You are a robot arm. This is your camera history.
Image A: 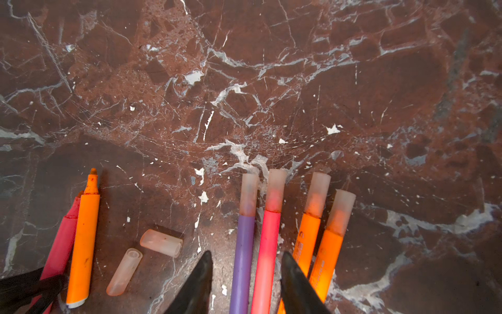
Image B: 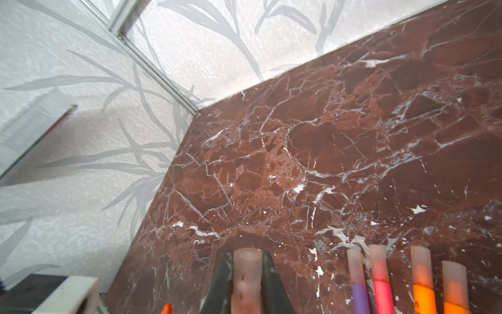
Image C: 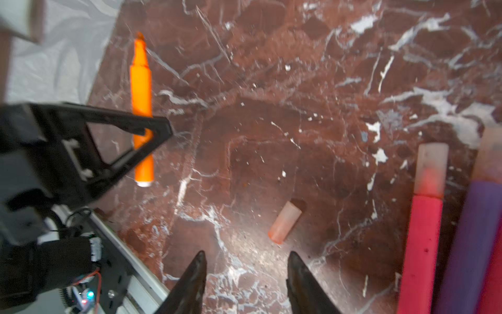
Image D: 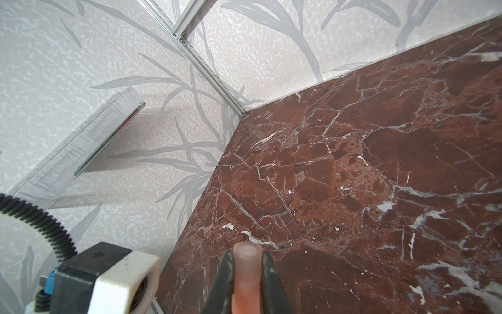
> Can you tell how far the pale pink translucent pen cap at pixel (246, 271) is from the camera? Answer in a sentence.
The pale pink translucent pen cap at pixel (246, 271) has a depth from the camera of 82mm.
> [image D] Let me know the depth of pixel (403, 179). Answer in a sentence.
Pixel (403, 179) appears at a camera distance of 273mm.
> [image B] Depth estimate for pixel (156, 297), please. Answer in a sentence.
Looking through the camera, pixel (156, 297) is about 398mm away.
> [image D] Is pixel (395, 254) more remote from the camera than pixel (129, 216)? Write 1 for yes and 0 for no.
0
